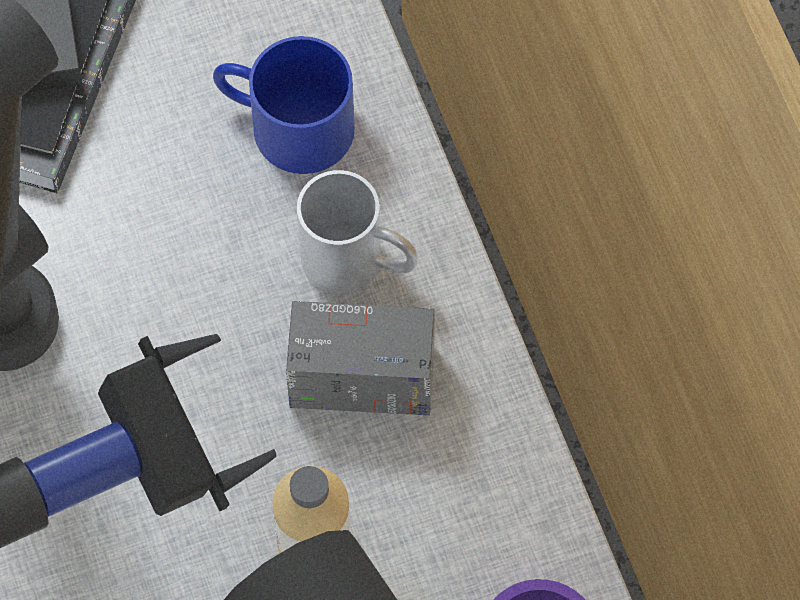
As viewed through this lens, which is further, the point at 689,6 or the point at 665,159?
the point at 665,159

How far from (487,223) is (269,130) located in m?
0.81

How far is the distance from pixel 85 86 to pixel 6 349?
0.25m

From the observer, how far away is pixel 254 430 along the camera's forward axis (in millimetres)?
2873

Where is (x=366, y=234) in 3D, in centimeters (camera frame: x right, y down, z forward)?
(-2.7, -5.3, 284.0)

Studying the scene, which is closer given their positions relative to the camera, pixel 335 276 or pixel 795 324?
pixel 795 324

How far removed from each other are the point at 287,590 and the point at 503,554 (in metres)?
0.67

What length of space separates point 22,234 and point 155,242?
0.20 metres

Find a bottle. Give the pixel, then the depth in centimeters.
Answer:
(309, 505), 272.3 centimeters

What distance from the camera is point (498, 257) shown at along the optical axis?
12.098 ft

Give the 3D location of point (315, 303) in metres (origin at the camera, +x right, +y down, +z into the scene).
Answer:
(-0.068, 0.003, 2.837)

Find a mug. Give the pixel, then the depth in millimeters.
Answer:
(297, 103), 2993 millimeters

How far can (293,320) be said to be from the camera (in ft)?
9.29

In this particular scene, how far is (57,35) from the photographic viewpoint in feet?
9.69

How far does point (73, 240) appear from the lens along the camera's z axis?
2946mm

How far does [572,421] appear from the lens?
360.2cm

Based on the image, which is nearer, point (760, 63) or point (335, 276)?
point (760, 63)

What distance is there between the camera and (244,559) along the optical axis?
9.273ft

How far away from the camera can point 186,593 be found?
2.81 m
